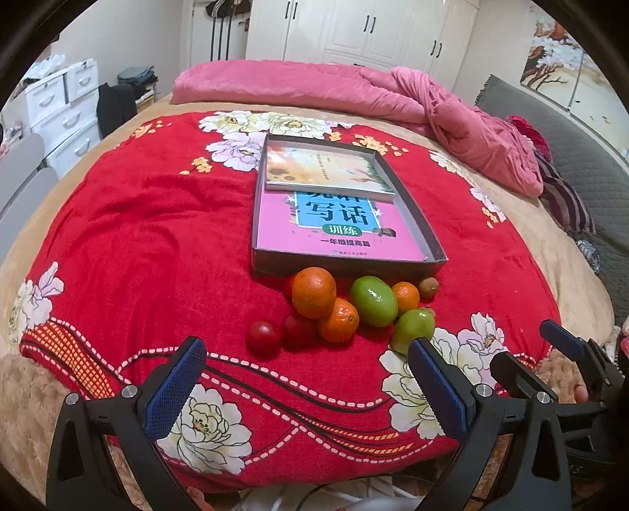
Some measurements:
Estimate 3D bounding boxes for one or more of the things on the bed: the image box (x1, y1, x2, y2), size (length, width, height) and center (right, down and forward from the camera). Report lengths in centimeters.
1. green mango: [348, 276, 398, 327]; [5.0, 3.4, 2.6]; [5.4, 4.7, 22.5] cm

